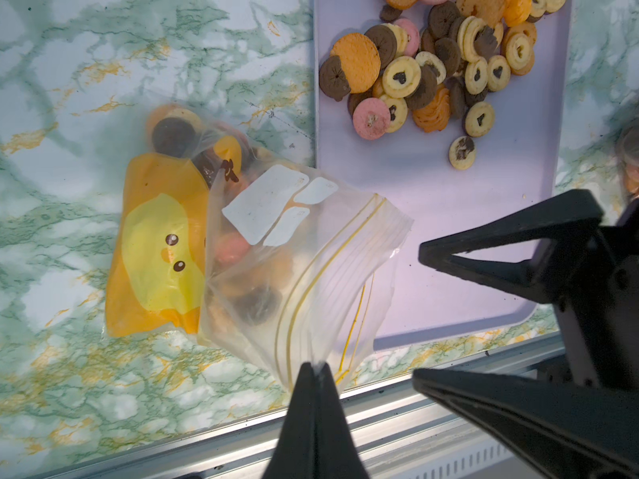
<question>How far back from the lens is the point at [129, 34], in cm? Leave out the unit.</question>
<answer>18.2</answer>
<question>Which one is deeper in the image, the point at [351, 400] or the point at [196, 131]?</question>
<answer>point at [351, 400]</answer>
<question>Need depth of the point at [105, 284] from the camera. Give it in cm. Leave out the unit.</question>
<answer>20.7</answer>
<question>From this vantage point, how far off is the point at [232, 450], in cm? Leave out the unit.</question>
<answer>27.0</answer>
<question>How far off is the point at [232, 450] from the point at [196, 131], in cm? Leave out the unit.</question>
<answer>28.0</answer>
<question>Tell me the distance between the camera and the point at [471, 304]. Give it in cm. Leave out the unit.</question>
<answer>31.9</answer>
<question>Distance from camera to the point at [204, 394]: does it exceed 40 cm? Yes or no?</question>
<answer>no</answer>
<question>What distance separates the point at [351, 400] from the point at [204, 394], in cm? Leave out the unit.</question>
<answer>15.2</answer>
